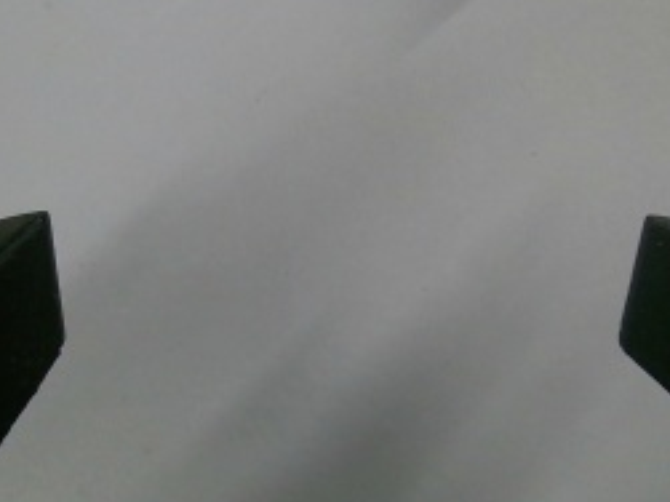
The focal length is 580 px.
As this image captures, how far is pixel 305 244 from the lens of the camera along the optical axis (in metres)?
0.15

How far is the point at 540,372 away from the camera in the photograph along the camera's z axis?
0.14 meters

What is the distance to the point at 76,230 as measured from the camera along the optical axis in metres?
0.15

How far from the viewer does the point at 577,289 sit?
5.84 inches

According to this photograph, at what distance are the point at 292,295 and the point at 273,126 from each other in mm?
49

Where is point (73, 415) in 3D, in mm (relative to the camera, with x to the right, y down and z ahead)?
(-64, 40, 140)

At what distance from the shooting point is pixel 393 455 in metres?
0.14

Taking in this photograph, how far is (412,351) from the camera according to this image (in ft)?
0.47

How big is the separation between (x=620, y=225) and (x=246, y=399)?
0.343ft

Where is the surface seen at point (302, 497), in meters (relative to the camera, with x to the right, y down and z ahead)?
(-0.008, 0.056, 0.134)

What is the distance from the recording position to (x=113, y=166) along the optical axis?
6.30 inches

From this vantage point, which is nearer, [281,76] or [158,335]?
[158,335]

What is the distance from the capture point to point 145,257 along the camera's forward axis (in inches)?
5.98

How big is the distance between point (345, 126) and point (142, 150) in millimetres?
58

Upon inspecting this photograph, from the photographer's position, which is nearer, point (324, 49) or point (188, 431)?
point (188, 431)

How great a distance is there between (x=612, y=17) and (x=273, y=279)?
0.416 feet

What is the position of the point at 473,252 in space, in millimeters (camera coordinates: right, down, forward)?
(35, 0, 152)

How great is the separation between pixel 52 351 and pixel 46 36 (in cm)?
13.0

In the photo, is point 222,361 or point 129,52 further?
point 129,52

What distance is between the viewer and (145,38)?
0.17 meters

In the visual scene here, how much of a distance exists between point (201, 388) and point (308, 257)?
0.138ft
